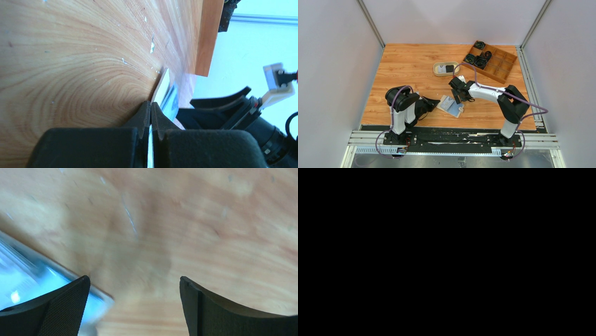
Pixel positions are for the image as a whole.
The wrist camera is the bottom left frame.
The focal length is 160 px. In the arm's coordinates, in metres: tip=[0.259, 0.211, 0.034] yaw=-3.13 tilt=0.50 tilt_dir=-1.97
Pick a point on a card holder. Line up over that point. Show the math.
Card holder: at (7, 267)
Where the gripper would land: (131, 271)
Gap right in the picture ≈ -0.104 m
Gap up in the picture ≈ 0.017 m
Picture right, in the arm's axes = (cos(yaw), sin(yaw)) = (cos(-3.13), sin(-3.13)) = (-1.000, -0.012)
Picture up, in the arm's axes = (-sin(yaw), cos(yaw)) = (0.012, -1.000)
Move = gap right × picture right + gap up × picture up = -0.104 × (-1.000, -0.012) + 0.017 × (0.012, -1.000) = (0.104, -0.016) m
Goal = tip + move = (0.259, 0.211) + (0.104, -0.016) = (0.363, 0.195) m
Distance to move = √(0.104² + (-0.016)²) = 0.105 m
Lined up before the move (within 0.02 m)? 0.105 ≥ 0.02, so no
